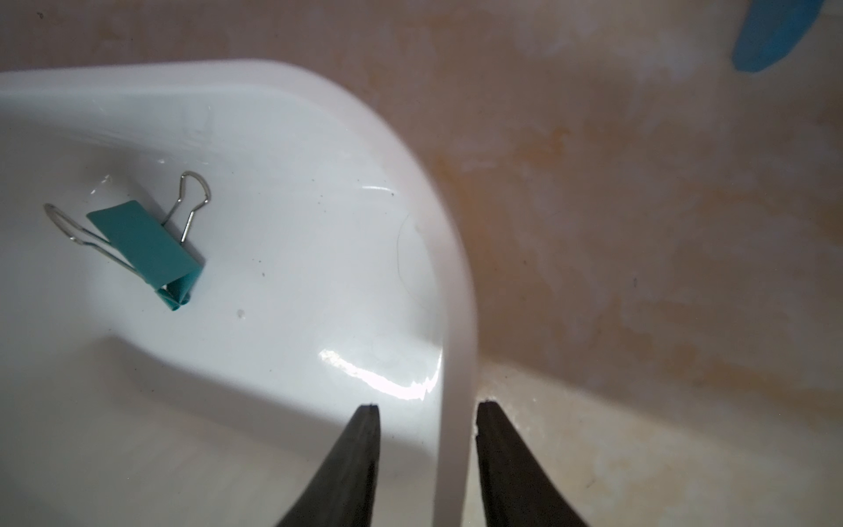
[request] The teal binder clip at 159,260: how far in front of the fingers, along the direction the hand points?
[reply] 3 in
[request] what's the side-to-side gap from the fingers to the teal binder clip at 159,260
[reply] 5 in left
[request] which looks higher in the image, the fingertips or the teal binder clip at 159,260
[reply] the teal binder clip at 159,260
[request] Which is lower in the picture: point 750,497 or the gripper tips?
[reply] point 750,497
